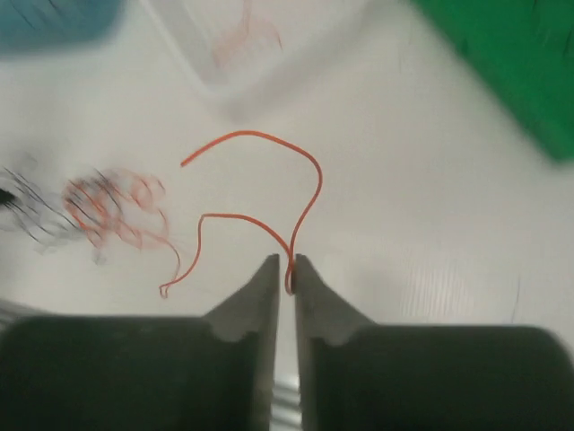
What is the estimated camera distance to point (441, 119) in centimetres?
44.0

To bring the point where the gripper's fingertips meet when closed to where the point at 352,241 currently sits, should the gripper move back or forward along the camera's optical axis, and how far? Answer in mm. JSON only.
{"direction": "forward", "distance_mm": 294}

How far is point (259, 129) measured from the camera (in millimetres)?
506

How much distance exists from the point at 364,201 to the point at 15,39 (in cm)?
70.3

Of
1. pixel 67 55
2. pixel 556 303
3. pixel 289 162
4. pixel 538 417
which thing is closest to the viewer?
pixel 538 417

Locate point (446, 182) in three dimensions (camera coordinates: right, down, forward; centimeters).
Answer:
(18.9, -4.4, 42.7)

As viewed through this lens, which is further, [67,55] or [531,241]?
[67,55]

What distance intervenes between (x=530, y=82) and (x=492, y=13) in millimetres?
108

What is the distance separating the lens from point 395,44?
473mm

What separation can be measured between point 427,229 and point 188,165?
345 millimetres

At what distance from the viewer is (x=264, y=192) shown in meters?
0.49

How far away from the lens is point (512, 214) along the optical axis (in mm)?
404

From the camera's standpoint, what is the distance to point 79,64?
2.014 ft

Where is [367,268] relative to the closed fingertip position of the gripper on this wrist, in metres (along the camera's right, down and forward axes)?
(0.096, 0.044, 0.284)

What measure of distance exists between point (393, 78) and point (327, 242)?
23.5 centimetres

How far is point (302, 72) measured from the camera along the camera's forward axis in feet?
1.63

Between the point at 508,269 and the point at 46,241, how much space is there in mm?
658

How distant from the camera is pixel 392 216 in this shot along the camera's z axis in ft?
1.43

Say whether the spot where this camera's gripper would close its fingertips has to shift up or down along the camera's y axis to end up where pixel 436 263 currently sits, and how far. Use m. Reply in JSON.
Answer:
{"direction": "down", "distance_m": 0.035}

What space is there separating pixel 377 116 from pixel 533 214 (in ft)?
0.71

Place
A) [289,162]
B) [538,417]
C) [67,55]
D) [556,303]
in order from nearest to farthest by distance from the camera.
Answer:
1. [538,417]
2. [556,303]
3. [289,162]
4. [67,55]

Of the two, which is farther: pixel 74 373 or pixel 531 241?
pixel 531 241

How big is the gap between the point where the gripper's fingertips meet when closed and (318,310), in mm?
66

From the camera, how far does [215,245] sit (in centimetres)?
48.8

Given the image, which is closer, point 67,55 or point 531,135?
point 531,135

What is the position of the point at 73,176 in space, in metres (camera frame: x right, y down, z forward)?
(-0.356, -0.069, 0.567)

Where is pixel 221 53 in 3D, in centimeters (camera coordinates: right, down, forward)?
(-10.5, -24.8, 52.4)
